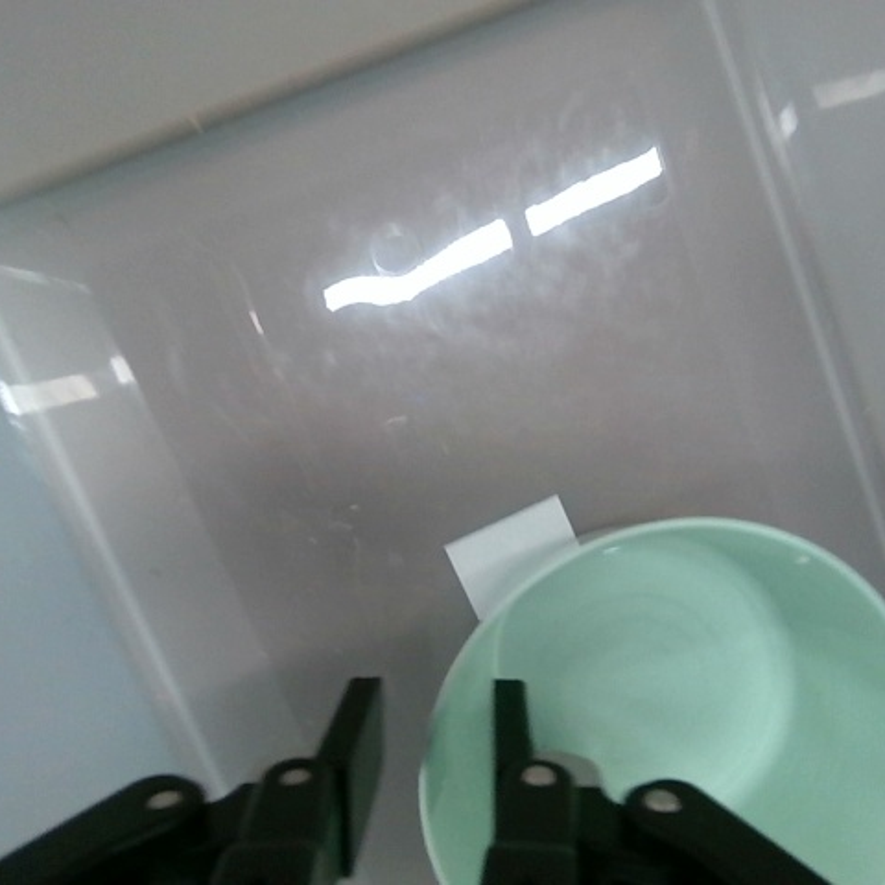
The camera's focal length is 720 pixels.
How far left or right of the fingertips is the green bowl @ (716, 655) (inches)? 3.1 inches to the right
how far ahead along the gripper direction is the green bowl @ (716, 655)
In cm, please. 4.5 centimetres
